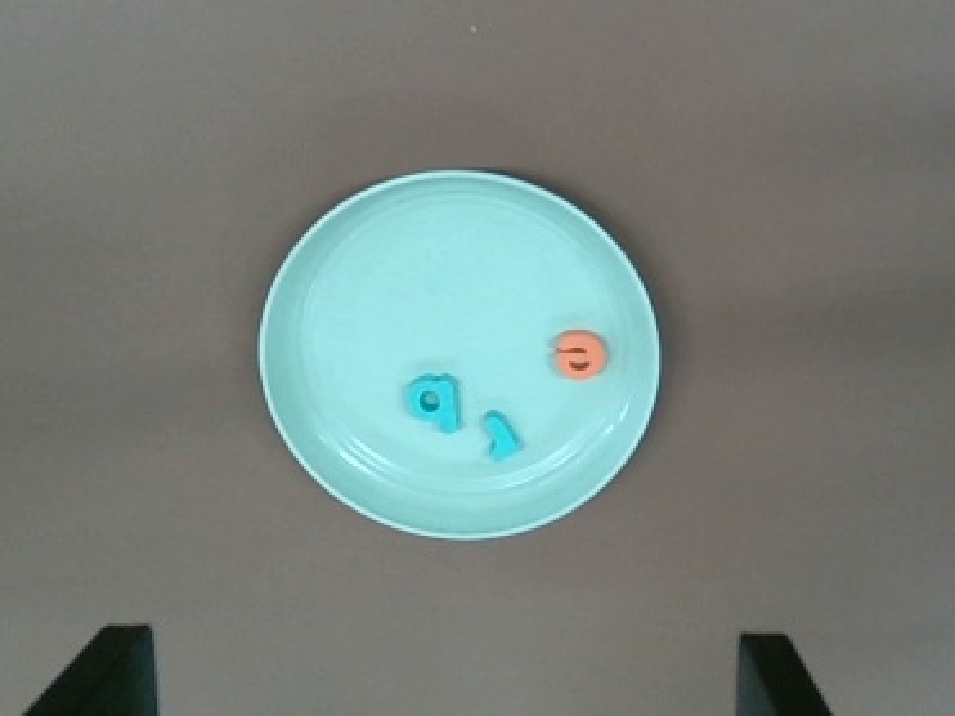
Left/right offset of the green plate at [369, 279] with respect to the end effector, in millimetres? Looks like 62 mm left.
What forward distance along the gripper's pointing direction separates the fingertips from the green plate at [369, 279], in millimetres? Approx. 342 mm.
